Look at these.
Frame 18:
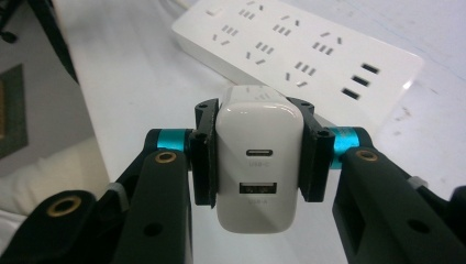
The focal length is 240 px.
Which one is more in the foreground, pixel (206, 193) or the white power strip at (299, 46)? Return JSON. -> {"estimate": "pixel (206, 193)"}
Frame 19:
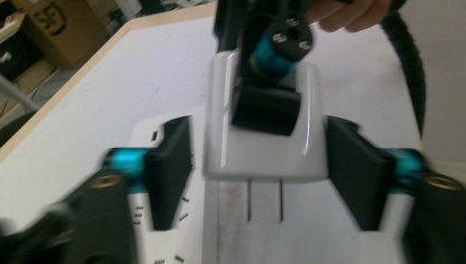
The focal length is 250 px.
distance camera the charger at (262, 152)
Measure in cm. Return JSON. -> {"estimate_cm": 8.6}
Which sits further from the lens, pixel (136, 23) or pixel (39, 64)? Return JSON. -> {"estimate": "pixel (39, 64)"}
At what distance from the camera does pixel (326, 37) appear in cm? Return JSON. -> {"estimate_cm": 32.4}
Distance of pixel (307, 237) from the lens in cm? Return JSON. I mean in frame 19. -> {"estimate_cm": 17.5}
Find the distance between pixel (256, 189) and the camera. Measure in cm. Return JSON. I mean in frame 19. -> {"estimate_cm": 21.1}
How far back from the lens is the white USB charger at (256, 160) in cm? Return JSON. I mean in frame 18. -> {"estimate_cm": 9.4}
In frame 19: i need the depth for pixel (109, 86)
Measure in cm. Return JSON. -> {"estimate_cm": 40.9}
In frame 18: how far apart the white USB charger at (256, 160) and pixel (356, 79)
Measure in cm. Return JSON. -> {"estimate_cm": 13.1}
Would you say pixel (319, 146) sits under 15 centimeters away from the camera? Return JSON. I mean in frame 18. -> {"estimate": true}
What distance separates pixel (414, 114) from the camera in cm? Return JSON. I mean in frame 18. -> {"estimate_cm": 19.1}
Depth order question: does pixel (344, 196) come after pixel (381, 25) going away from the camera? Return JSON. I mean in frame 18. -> {"estimate": false}
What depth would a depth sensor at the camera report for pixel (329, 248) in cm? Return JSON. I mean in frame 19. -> {"estimate_cm": 16.6}
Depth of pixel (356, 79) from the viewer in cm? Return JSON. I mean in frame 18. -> {"estimate_cm": 18.1}
